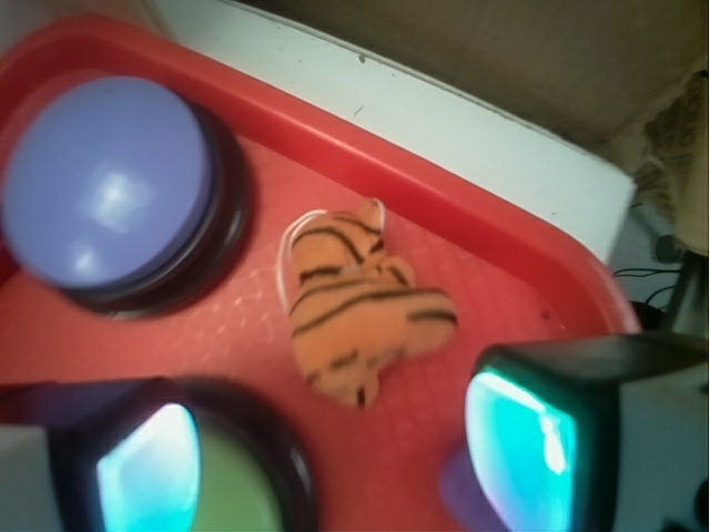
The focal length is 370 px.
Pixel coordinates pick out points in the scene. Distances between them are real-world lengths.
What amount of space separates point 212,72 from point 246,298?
0.084 meters

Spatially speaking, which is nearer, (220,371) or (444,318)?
(444,318)

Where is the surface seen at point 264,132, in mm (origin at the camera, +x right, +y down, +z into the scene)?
(-27, -52, 137)

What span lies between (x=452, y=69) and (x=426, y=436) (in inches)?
5.77

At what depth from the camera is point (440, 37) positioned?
0.144m

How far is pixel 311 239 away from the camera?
0.367 ft

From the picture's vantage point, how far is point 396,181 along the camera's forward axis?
126 millimetres

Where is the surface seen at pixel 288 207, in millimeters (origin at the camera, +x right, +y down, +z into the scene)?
(-18, -24, 139)

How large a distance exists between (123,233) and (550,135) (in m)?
0.163

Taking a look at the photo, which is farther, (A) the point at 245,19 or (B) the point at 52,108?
(A) the point at 245,19

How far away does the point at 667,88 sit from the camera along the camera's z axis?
0.114m

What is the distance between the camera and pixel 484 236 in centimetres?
12.7

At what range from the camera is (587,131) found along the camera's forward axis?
0.146 m

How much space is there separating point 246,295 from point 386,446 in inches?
2.88

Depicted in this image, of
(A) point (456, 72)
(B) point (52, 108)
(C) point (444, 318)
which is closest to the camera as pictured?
(C) point (444, 318)

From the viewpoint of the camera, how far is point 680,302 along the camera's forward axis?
13.0 centimetres

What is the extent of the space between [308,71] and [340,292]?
0.352 feet

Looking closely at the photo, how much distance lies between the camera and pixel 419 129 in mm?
147

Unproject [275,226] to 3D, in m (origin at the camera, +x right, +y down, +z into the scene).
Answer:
(-0.023, -0.017, 0.138)

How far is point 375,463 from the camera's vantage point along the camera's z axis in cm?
12.5

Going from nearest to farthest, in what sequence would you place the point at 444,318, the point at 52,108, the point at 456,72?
1. the point at 444,318
2. the point at 52,108
3. the point at 456,72

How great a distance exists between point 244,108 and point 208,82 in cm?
1.6
